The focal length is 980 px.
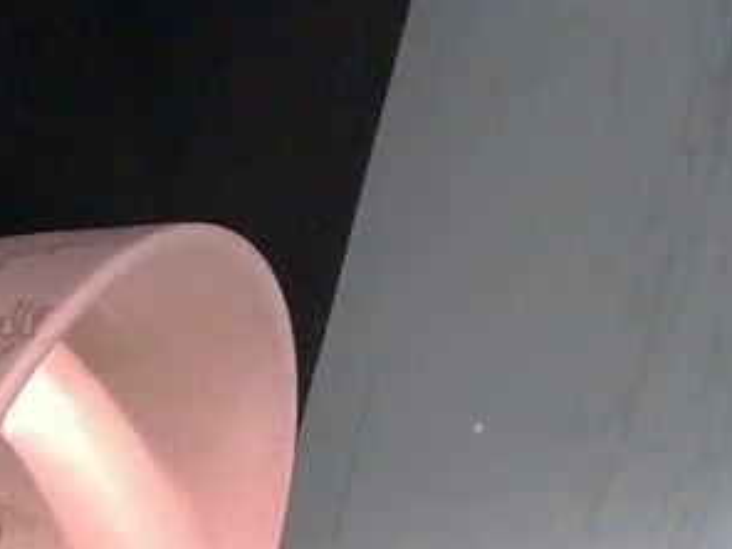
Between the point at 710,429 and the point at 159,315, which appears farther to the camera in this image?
the point at 710,429

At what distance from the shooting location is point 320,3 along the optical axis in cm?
38.8

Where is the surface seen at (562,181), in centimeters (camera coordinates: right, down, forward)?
(14.8, -6.9, 76.0)

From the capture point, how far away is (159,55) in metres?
0.287

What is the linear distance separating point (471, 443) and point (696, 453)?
160mm

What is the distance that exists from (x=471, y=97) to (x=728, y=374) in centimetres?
28.7

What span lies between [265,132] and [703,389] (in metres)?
0.460

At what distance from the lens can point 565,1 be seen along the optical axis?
2.591 ft

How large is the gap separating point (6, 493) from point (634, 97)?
0.638 m

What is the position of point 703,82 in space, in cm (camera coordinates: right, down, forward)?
(24.9, -14.0, 75.2)

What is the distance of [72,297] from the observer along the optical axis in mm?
126

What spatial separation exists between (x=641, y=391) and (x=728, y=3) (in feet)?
0.974

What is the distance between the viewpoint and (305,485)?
0.759m

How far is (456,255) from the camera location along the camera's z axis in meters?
0.768

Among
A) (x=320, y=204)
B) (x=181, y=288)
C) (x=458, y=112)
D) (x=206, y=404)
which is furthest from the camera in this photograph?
(x=458, y=112)

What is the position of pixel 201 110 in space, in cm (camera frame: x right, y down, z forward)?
(-5.3, -5.2, 31.7)

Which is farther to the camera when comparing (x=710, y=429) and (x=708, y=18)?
(x=708, y=18)

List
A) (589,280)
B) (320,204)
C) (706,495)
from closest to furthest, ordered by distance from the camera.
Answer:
(320,204) < (706,495) < (589,280)

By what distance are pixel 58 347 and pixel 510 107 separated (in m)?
0.614

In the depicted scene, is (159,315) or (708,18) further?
(708,18)

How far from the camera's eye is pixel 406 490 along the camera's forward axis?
0.739 m

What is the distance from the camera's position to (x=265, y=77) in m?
0.356

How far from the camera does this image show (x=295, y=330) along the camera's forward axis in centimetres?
43.0
